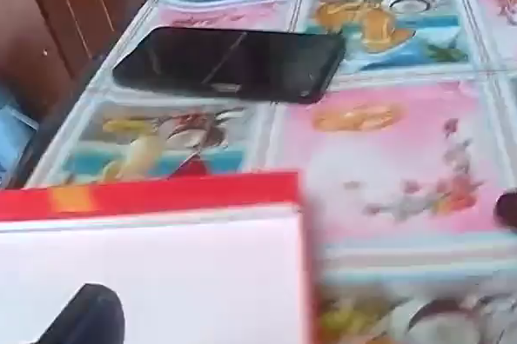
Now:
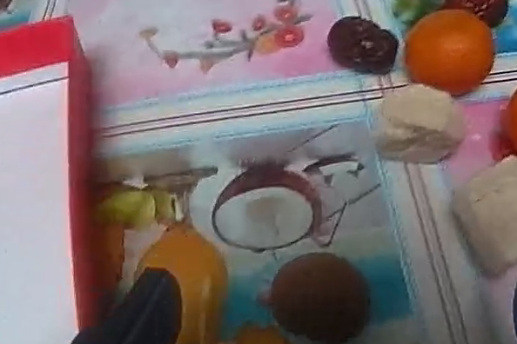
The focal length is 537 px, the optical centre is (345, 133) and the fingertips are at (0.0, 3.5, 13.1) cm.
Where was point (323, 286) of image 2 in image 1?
out of view
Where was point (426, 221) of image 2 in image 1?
out of view
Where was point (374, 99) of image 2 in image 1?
out of view
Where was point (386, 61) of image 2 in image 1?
out of view
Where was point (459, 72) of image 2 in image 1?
out of view
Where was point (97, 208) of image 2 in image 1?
[317, 321]
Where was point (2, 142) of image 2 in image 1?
[238, 261]
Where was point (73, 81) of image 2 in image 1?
[301, 223]
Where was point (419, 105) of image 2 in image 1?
out of view
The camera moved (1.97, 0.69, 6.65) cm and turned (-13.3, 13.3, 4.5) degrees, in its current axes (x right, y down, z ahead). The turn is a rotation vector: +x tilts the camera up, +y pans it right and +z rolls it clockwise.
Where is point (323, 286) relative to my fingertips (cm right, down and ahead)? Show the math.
Same point in image 1: out of view, so can't triangulate
Depth ~ 14.4 cm
Right of the camera = (x - centre x) * depth / focal length = (323 - 345) * 14.4 / 537 = -0.6 cm
Down from the camera = (y - centre y) * depth / focal length = (286 - 133) * 14.4 / 537 = 4.1 cm
Offset = (right, down, depth) - fingertips = (-0.6, 4.1, 14.4) - (0.0, 3.5, 13.1) = (-0.6, 0.6, 1.3) cm
Between the fingers? maybe
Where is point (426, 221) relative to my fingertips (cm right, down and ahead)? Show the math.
Same point in image 1: out of view, so can't triangulate
Depth ~ 15.9 cm
Right of the camera = (x - centre x) * depth / focal length = (426 - 345) * 15.9 / 537 = 2.4 cm
Down from the camera = (y - centre y) * depth / focal length = (221 - 133) * 15.9 / 537 = 2.6 cm
Offset = (right, down, depth) - fingertips = (2.4, 2.6, 15.9) - (0.0, 3.5, 13.1) = (2.4, -0.9, 2.8) cm
Between the fingers? no
